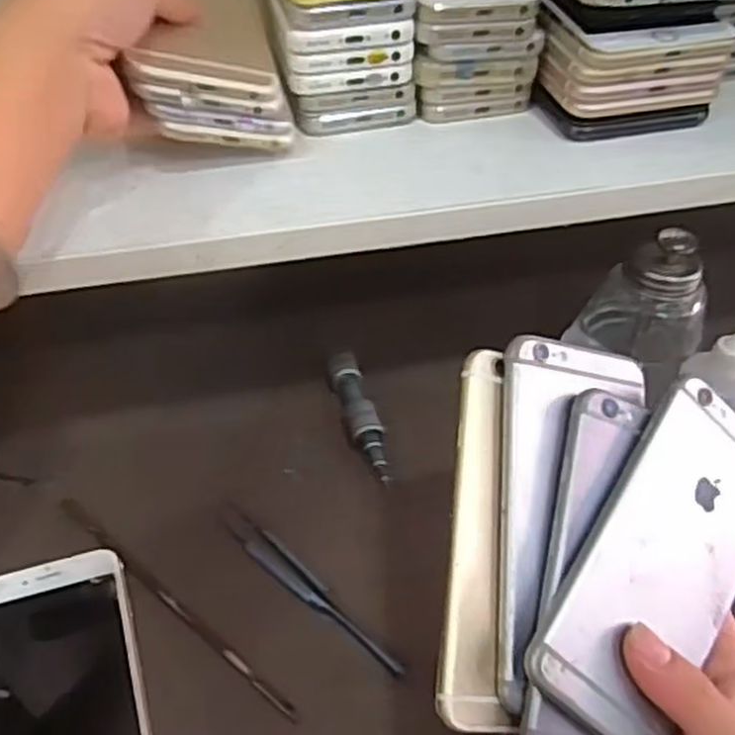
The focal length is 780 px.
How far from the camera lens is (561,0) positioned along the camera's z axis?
0.39 metres

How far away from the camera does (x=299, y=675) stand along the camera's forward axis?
0.33 m

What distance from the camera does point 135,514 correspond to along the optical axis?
1.258 feet

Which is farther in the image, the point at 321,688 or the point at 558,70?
the point at 558,70

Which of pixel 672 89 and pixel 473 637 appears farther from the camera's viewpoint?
pixel 672 89

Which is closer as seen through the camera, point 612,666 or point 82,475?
point 612,666

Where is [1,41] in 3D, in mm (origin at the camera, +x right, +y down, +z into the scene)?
(-118, -103, 262)

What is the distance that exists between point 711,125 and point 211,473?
300mm

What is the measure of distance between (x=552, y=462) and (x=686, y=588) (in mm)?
67

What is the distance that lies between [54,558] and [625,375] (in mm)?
273

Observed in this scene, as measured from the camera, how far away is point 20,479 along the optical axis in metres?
0.41

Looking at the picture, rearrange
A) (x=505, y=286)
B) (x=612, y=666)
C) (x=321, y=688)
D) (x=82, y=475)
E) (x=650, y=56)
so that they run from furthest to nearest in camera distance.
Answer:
(x=505, y=286), (x=82, y=475), (x=650, y=56), (x=321, y=688), (x=612, y=666)

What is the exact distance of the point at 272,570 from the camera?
0.36m

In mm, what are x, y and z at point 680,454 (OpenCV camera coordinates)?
(116, 34, 293)

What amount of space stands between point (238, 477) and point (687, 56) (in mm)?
287

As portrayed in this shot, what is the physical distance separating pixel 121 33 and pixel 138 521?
0.705ft

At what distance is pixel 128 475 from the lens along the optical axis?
1.326 ft

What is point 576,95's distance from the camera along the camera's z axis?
381 mm

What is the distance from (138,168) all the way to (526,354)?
197mm

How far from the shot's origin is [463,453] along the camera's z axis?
0.929 feet

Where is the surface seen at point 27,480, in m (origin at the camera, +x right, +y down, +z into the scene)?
(-0.183, 0.061, 0.409)

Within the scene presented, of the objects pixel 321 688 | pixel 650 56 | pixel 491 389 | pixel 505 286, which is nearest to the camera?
pixel 491 389

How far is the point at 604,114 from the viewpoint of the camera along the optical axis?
15.09 inches
